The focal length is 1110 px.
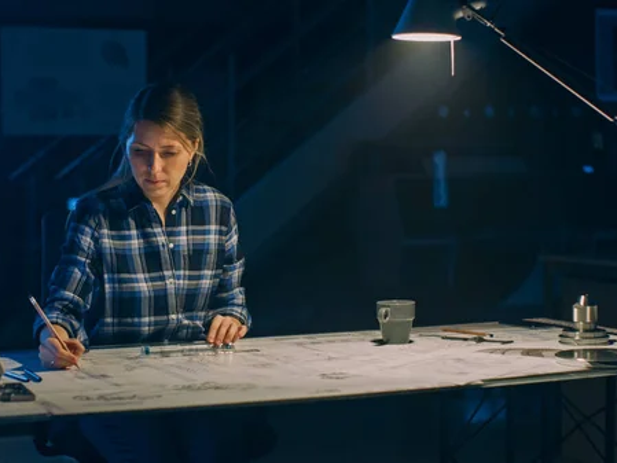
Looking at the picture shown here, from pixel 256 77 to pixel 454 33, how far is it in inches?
221

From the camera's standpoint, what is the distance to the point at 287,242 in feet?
24.6

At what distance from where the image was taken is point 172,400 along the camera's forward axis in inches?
81.3

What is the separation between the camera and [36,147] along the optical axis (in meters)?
6.53

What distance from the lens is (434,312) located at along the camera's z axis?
7272mm

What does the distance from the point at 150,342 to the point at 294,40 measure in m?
4.63

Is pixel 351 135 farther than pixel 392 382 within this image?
Yes

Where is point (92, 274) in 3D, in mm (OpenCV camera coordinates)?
(-541, 107, 2764)

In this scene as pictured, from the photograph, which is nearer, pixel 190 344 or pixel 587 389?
pixel 190 344

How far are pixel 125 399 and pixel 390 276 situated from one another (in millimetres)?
5754

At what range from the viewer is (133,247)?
2.81 m

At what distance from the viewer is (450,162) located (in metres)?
8.54

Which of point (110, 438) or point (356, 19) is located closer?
point (110, 438)

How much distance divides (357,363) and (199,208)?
694 millimetres

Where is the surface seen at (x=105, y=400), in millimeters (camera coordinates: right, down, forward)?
(-381, 317, 2066)

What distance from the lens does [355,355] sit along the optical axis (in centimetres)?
264

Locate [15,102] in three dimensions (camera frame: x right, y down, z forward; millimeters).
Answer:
(-1632, -721, 6130)

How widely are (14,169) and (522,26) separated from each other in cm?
429

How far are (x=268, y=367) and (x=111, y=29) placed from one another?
432 cm

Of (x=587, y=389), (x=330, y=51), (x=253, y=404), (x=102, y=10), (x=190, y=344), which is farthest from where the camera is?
(x=330, y=51)

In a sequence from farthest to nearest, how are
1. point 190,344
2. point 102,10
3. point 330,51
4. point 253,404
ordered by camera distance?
point 330,51 → point 102,10 → point 190,344 → point 253,404

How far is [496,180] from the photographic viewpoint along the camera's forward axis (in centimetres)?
866

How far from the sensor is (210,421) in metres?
2.37
